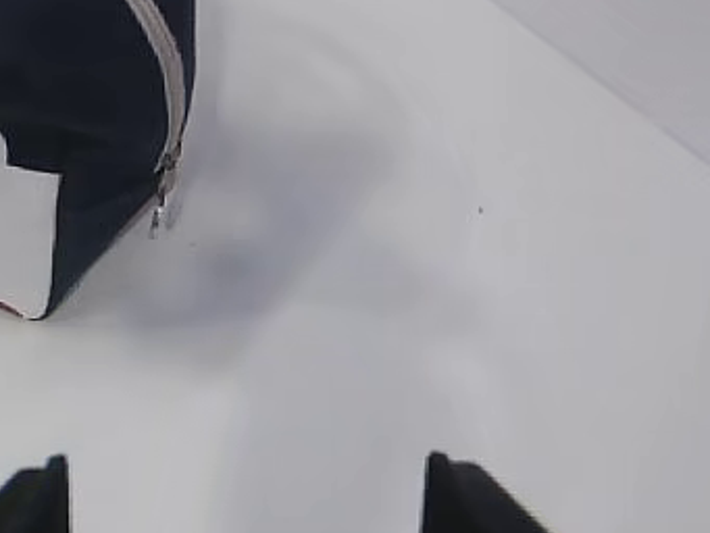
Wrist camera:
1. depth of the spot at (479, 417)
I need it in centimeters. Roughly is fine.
59 centimeters
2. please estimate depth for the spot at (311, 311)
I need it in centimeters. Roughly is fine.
58 centimeters
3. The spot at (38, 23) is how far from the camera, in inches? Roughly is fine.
14 inches
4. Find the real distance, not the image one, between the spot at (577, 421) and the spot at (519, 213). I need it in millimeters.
146 millimeters
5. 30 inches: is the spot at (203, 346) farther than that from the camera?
No
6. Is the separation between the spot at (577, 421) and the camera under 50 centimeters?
No
